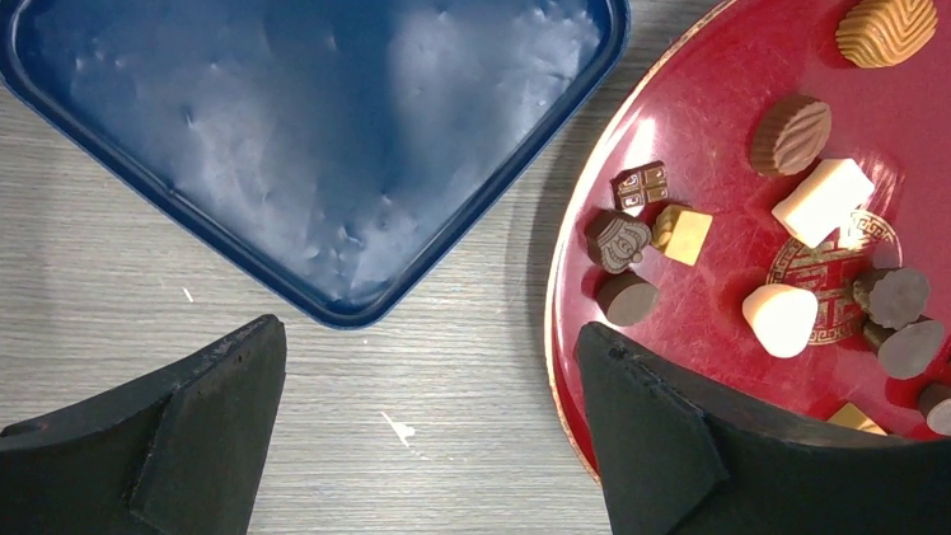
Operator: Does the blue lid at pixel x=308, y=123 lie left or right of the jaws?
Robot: Pretty sure it's left.
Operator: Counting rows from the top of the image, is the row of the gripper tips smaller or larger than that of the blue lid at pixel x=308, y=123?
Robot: The row number is larger for the gripper tips.
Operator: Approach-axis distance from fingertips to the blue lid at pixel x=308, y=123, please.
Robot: Around 0.108 metres to go.
